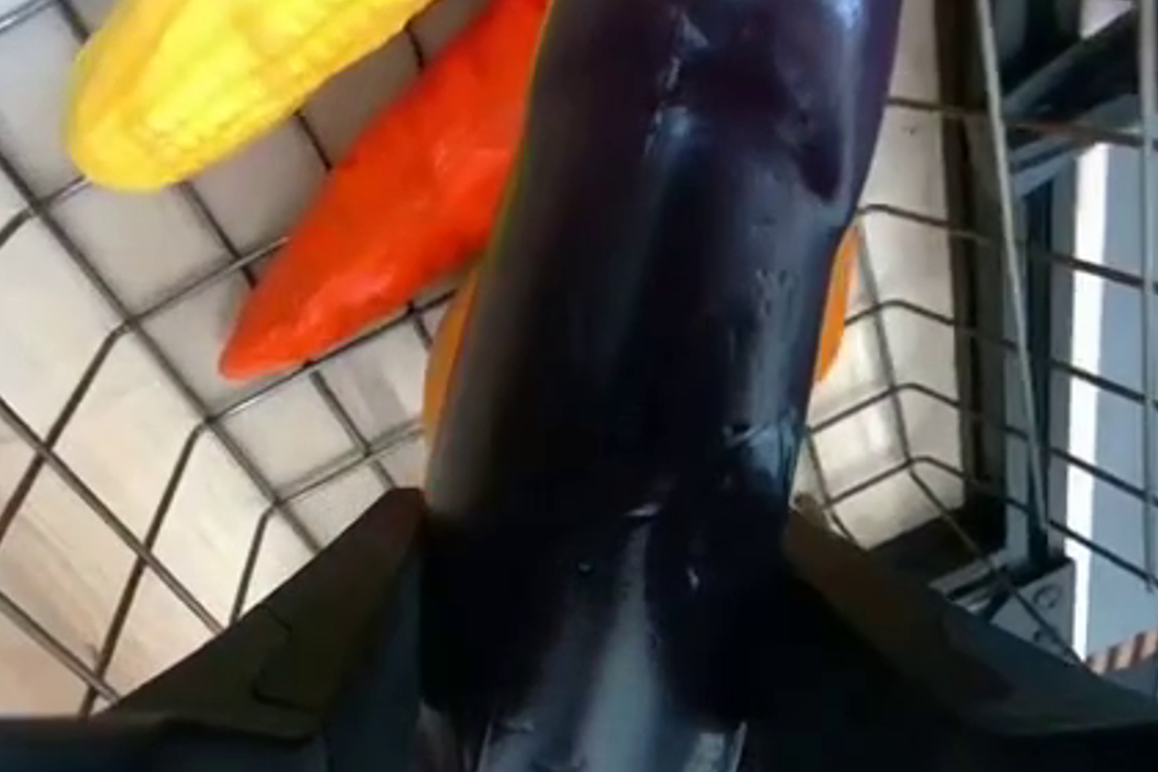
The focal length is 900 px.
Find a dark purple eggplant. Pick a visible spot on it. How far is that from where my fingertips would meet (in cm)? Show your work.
Where the fingertips would meet: pixel (597, 541), depth ~ 10.9 cm
Dark purple eggplant: pixel (618, 434), depth ~ 7.9 cm
Ahead = object depth - fingertip depth = 7.9 - 10.9 = -3.0 cm
Right of the fingertips ~ -0.1 cm
Down from the fingertips ~ -1.4 cm
Total distance = sqrt(ahead**2 + right**2 + down**2) = sqrt((-3.0)**2 + (-0.1)**2 + (-1.4)**2) = 3.3 cm
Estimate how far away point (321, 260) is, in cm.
16.8
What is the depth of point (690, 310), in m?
0.08
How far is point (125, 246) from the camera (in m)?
0.18
